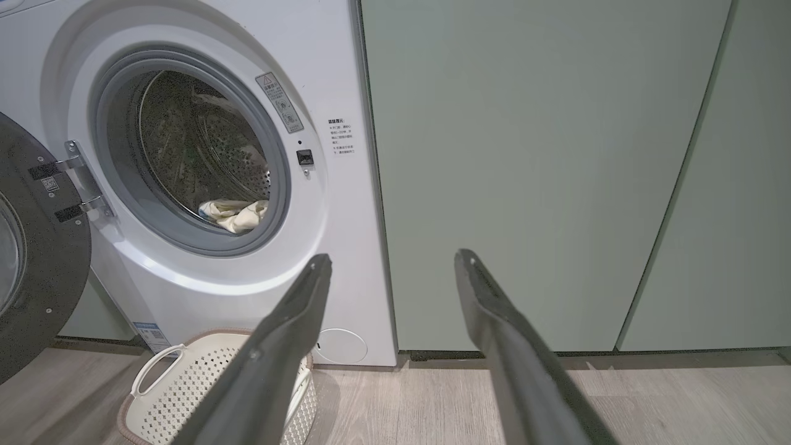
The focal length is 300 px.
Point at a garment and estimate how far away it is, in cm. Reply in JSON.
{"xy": [237, 215], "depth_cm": 61.9}
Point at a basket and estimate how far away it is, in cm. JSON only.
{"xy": [157, 408], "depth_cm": 52.8}
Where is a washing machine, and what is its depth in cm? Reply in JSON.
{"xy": [127, 131], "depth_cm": 50.8}
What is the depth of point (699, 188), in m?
0.41
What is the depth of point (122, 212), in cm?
53.5
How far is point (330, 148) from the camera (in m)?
0.42
